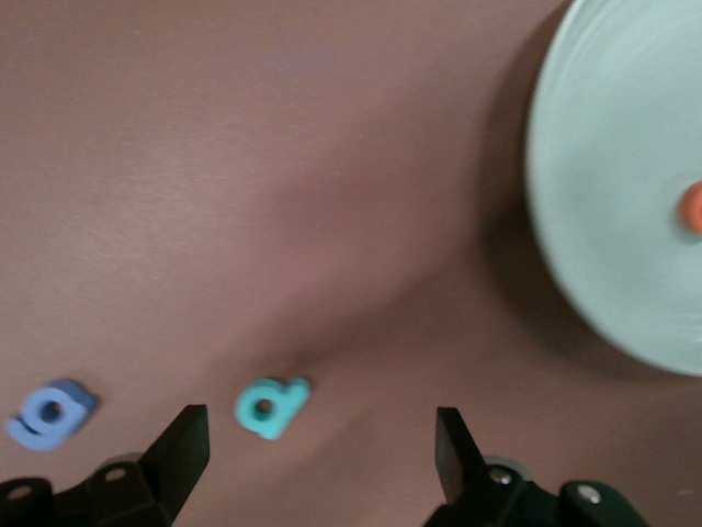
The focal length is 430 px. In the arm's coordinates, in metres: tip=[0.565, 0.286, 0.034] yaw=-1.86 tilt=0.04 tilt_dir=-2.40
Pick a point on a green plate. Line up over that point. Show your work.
Green plate: pixel (615, 136)
Where the gripper would land: (327, 378)
Offset right in the image: about 0.131 m
Offset up in the image: about 0.111 m
Image right, in the arm's axes = (cos(yaw), sin(yaw)) = (cos(-1.86), sin(-1.86)) = (-0.285, -0.958)
Image up, in the arm's axes = (-sin(yaw), cos(yaw)) = (0.958, -0.285)
Move = offset right * image right + offset up * image up = 0.131 * (-0.285, -0.958) + 0.111 * (0.958, -0.285) = (0.069, -0.157) m
Target = tip + move = (0.565, 0.286) + (0.069, -0.157) = (0.634, 0.129) m
Distance to move = sqrt(0.069^2 + (-0.157)^2) = 0.171 m
Lined up to begin with (within 0.02 m)? 0.171 >= 0.02, so no
